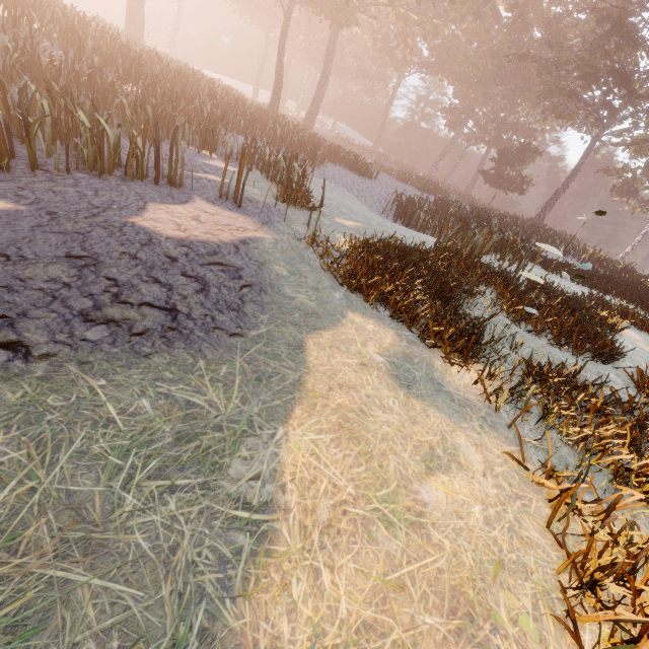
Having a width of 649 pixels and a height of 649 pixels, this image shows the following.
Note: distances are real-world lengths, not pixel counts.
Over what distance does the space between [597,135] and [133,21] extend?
143 ft

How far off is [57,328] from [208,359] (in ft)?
4.15

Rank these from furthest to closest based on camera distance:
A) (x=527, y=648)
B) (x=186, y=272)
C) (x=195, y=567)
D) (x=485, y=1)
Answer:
1. (x=485, y=1)
2. (x=186, y=272)
3. (x=527, y=648)
4. (x=195, y=567)

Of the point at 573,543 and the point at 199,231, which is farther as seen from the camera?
the point at 199,231

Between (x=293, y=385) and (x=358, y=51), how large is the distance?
2629 inches

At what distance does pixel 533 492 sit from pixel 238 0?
6191cm

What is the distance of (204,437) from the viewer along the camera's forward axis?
2.35 m

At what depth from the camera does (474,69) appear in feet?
134

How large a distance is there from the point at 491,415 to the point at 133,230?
5488 mm

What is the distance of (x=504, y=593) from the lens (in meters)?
2.11

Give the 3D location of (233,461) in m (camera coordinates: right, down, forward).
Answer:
(-0.63, 0.96, 2.26)

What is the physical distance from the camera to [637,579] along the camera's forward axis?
8.45 ft

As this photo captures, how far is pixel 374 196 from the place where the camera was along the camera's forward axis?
21000 mm

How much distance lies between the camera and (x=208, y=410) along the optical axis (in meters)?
2.56

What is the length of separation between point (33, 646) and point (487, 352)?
565cm

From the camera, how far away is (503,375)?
16.0 ft

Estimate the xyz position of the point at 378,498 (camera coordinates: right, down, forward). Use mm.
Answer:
(400, 1281, 2391)

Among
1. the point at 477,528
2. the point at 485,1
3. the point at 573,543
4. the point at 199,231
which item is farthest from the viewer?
the point at 485,1

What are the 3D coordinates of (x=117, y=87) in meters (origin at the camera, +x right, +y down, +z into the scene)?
(-7.13, -8.15, 11.16)

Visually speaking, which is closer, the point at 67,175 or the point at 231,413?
the point at 231,413

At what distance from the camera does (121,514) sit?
5.89 ft

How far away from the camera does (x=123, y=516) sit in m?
1.79

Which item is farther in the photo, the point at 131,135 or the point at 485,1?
the point at 485,1
